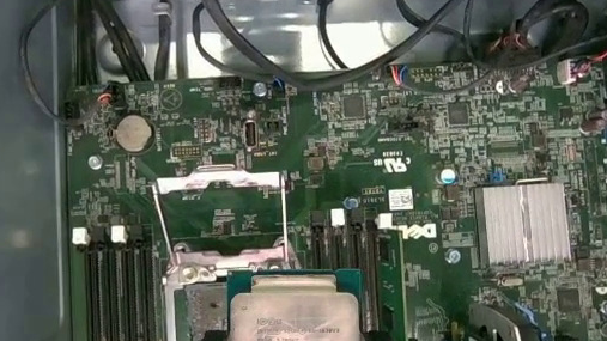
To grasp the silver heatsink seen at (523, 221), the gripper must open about 46 mm.
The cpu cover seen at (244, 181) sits 258 mm from the camera.
